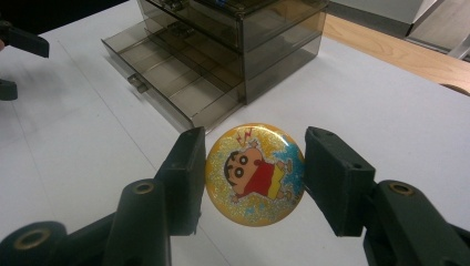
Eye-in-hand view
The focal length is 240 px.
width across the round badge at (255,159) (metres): 0.036
